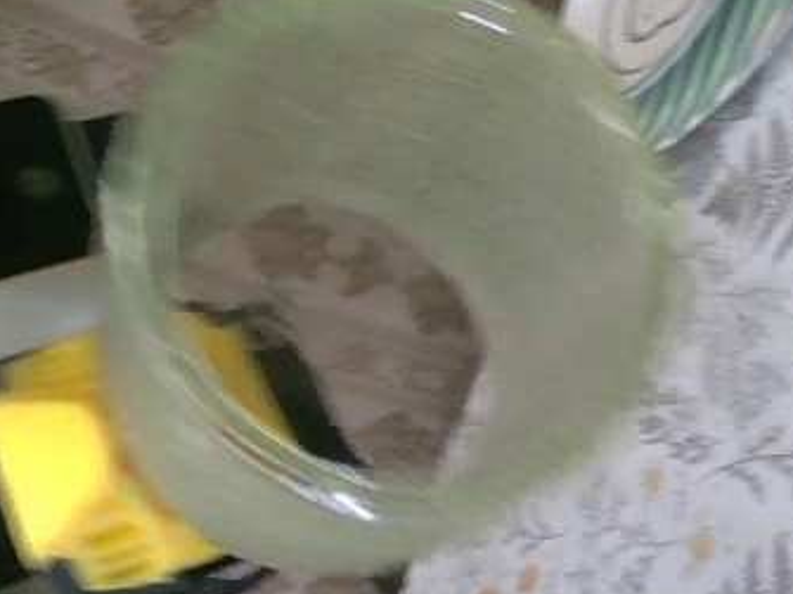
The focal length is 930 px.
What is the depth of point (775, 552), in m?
0.423
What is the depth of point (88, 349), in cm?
19.6
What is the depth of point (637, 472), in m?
0.527
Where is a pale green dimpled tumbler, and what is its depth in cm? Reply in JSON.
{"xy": [396, 93], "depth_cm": 10.2}
